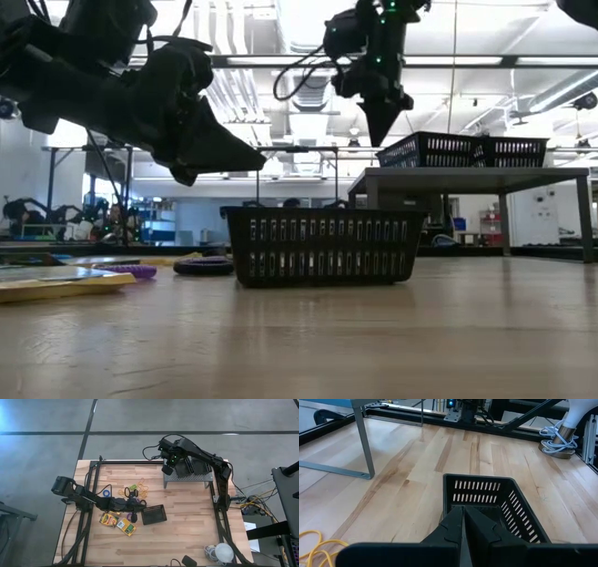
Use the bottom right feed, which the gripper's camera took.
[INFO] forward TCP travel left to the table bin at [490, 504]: 5in
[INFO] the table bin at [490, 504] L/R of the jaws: Right
